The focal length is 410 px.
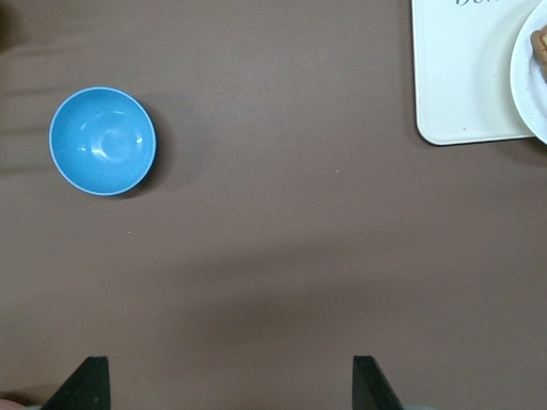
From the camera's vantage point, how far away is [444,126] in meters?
0.563

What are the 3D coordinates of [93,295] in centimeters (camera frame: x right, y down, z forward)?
(-25.9, 13.0, 58.1)

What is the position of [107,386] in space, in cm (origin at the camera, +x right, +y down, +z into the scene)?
(-6.1, 6.6, 14.7)

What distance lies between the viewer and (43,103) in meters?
0.551

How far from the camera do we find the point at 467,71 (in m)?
0.559

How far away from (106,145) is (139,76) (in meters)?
0.103

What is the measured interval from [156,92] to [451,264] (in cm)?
47.0

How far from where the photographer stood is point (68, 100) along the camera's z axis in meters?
0.498

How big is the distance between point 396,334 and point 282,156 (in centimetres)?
30.2

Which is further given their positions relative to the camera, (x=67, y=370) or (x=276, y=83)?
(x=67, y=370)

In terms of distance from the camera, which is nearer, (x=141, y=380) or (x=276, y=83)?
(x=276, y=83)

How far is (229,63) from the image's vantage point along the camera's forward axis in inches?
21.70

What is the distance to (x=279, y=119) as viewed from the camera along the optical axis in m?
0.560

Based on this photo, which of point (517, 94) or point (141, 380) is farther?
point (141, 380)

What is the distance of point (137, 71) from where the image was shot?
549mm

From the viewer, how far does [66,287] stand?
57.9 cm

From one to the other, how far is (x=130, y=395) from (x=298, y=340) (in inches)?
10.31

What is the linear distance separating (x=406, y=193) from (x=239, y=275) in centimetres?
25.8

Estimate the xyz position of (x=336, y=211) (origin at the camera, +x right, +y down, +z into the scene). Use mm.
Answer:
(86, 9, 574)

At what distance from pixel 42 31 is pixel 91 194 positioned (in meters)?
0.227

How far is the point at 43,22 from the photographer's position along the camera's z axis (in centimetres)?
54.0
